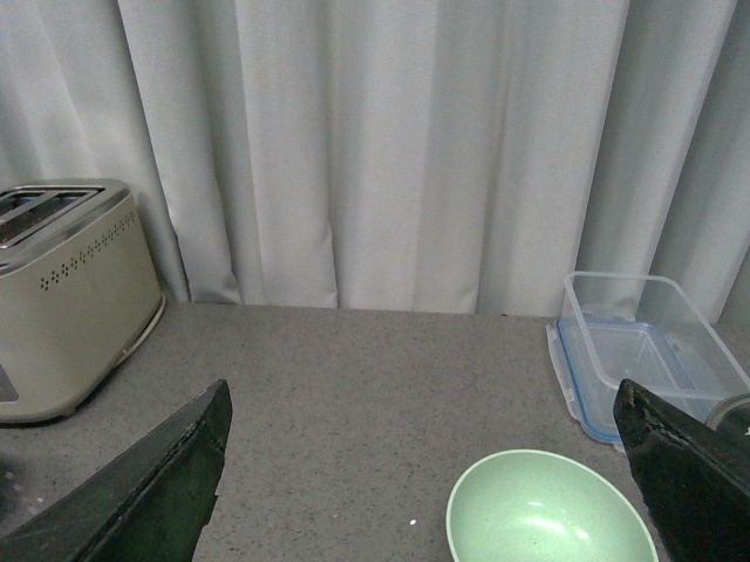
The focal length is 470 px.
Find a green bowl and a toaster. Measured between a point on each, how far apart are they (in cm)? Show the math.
Green bowl: at (524, 506), depth ≈ 37.0 cm
Toaster: at (82, 299), depth ≈ 47.9 cm
Offset across the image ≈ 45.2 cm
Depth offset = 47.9 - 37.0 = 10.9 cm
Straight-line distance = sqrt(offset across the image^2 + depth offset^2) = sqrt(45.2^2 + 10.9^2) = 46.5 cm
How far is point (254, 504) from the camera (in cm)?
39.0
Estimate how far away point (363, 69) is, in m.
0.50
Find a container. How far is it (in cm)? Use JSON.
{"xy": [626, 327], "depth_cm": 60.0}
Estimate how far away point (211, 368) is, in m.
0.54
